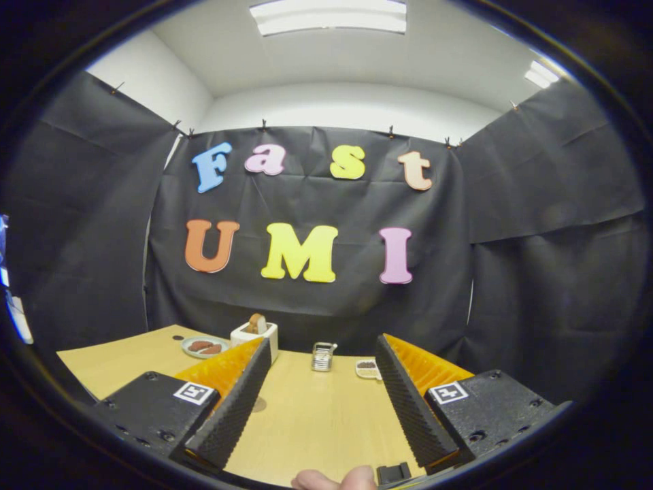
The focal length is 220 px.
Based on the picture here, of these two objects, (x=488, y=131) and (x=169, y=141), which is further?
(x=169, y=141)

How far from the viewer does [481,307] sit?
2.790 ft

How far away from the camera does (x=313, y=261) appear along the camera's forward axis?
102.8cm

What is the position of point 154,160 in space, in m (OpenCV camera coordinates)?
(-1.223, -0.709, 1.124)

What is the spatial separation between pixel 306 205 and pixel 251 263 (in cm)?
42.9

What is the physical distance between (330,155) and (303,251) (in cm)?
65.6

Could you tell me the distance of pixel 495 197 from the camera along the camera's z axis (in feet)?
2.81

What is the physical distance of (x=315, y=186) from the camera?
113.7cm

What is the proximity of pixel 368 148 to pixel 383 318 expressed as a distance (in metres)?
1.08

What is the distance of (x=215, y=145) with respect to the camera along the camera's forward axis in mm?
1296

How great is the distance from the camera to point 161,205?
1139mm

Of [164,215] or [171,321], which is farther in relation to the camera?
[164,215]

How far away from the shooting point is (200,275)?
40.52 inches

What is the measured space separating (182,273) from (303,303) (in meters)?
0.70

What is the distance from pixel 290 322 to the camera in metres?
0.95

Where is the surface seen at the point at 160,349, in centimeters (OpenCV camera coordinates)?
(-64.0, 45.4, 58.7)
